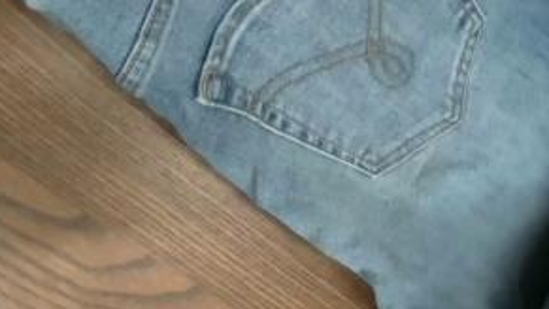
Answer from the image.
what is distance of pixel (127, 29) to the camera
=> Approximately 12 inches.
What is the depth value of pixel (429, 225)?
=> 14 inches or so.
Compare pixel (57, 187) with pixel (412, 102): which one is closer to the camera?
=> Pixel (57, 187), by the look of it.
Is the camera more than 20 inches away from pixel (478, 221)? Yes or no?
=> No
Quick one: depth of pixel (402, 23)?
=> 13 inches from the camera.
